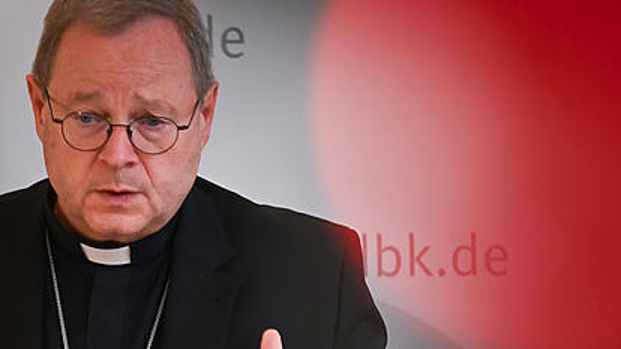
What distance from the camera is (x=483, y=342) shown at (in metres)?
5.33

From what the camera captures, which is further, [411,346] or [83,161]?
[411,346]

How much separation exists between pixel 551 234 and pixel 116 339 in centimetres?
123

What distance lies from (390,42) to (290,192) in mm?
422

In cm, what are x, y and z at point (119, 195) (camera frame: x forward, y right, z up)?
(446, -38, -4)

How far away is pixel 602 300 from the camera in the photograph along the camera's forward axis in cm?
534

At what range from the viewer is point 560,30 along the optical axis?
17.4 ft

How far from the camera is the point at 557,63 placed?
5.30m

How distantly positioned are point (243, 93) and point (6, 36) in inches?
22.2

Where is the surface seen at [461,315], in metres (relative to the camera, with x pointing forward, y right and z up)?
(5.33, 0.36, -0.33)

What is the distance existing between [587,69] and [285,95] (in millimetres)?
718

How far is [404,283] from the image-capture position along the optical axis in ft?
17.4

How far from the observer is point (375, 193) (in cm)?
527

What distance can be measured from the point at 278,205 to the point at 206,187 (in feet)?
0.98

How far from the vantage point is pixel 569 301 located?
17.5 ft

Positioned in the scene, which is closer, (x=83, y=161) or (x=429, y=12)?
(x=83, y=161)

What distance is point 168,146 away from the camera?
14.8ft

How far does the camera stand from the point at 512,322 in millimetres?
5322

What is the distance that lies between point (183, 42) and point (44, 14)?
708mm

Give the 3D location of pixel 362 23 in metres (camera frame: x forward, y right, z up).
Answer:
(5.25, 0.12, 0.35)
